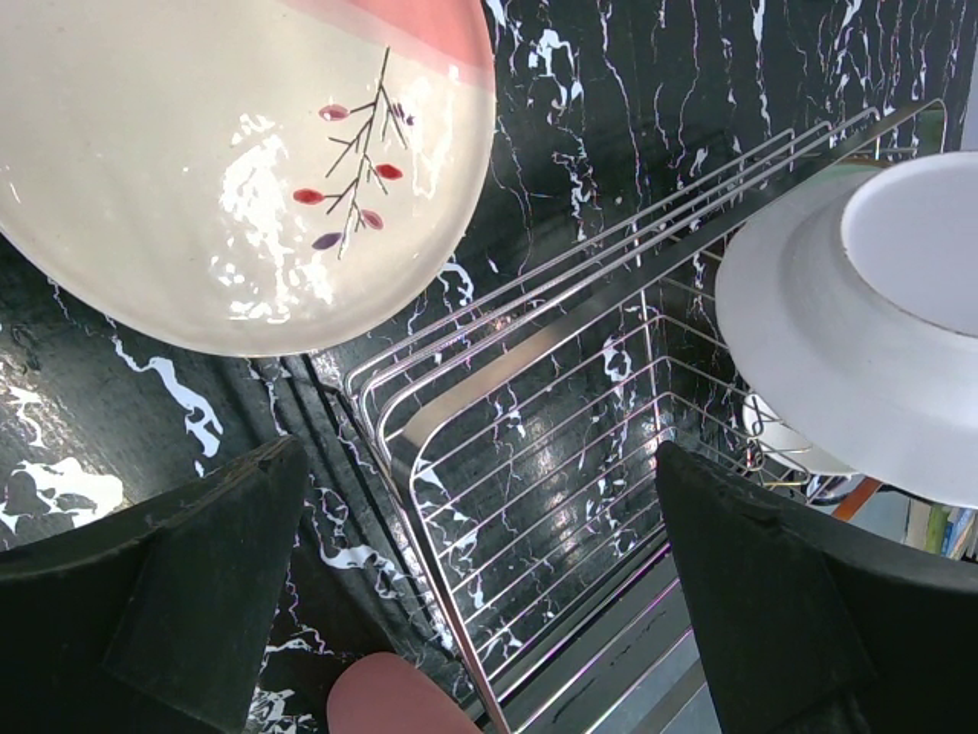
left or right: which way does the dish rack at [511, 424] go to reach the white plate at [168, 129]?
A) right
B) left
B

Which is true of the white plate at [168, 129] compared with the dish rack at [511, 424]: it is farther from the camera, or it is closer to the camera?
A) closer
B) farther
A

Down or up in the picture: which way must the white plate at [168, 129] go to end up at the dish rack at [511, 424]?
A) down
B) up
A

